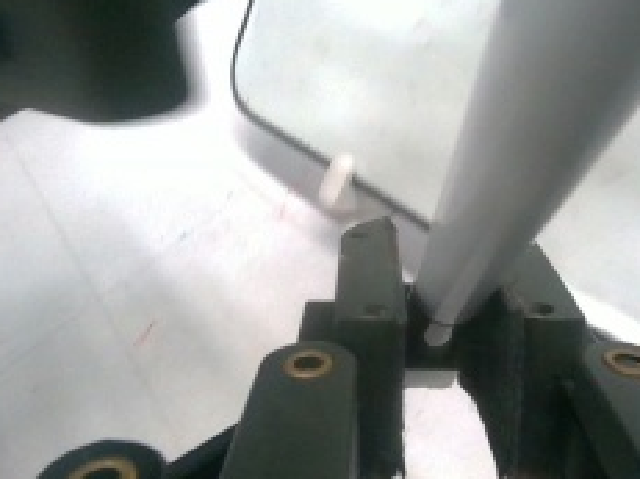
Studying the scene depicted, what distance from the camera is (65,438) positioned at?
0.818 ft

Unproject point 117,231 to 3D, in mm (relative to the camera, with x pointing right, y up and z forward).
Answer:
(-106, 5, 331)

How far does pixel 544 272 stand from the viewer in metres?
0.083

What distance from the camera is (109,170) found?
374 mm

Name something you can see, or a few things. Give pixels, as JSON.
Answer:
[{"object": "marker", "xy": [569, 81]}]

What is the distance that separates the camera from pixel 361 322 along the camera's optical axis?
0.076 meters

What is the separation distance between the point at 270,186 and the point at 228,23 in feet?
0.670

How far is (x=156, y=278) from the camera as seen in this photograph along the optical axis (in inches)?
11.63

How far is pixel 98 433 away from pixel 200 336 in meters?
0.053

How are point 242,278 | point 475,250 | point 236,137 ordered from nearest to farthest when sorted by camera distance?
point 475,250 < point 242,278 < point 236,137

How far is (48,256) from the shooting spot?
337 millimetres

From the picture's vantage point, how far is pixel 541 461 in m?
0.074

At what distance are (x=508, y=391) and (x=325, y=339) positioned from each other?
0.082 feet

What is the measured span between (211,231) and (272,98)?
0.235 ft

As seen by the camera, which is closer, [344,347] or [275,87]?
[344,347]

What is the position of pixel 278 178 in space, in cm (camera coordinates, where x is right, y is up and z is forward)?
(-2.0, 3.1, 31.3)

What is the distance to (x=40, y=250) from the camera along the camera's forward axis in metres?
0.343

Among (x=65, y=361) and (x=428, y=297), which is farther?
(x=65, y=361)
